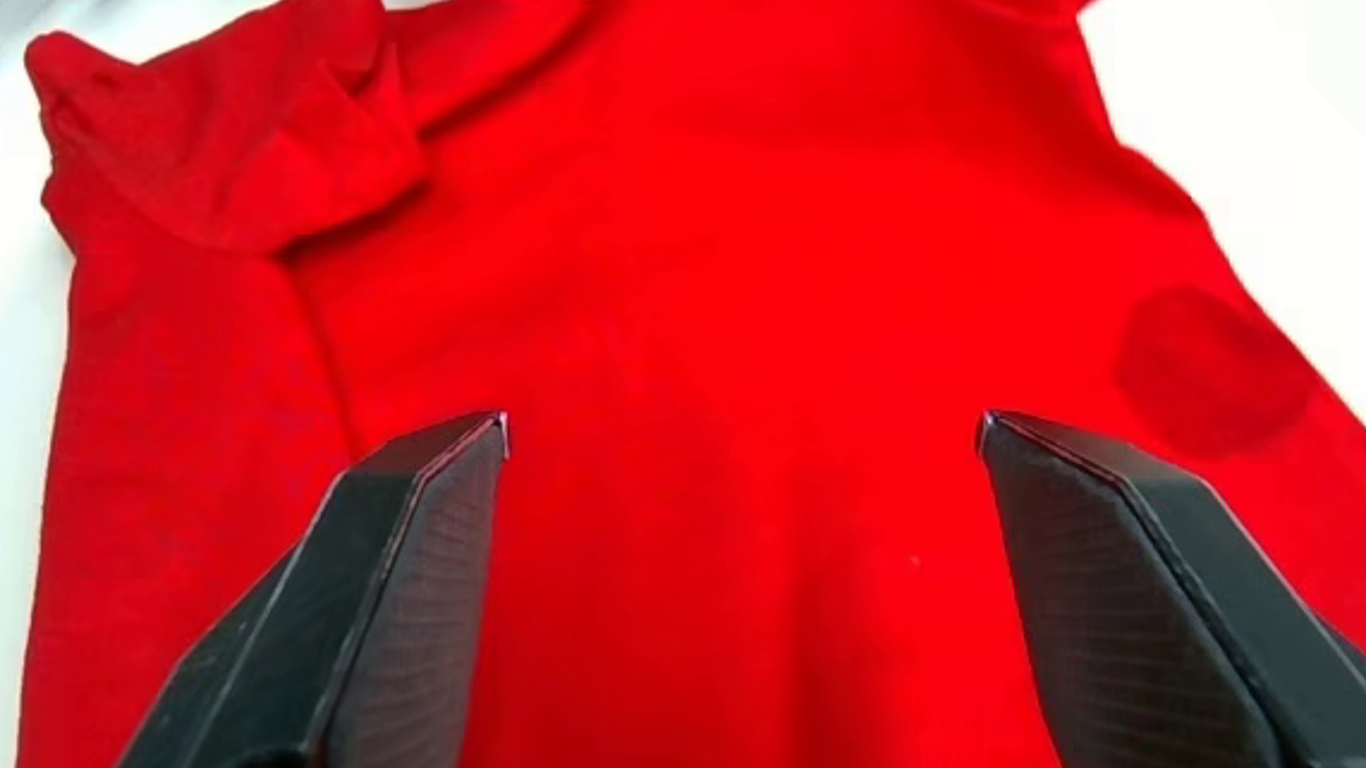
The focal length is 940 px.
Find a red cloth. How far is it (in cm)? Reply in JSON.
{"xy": [749, 192], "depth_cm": 24.6}
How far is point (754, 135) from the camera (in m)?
0.258
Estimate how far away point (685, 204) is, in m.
0.246
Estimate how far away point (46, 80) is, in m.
0.284
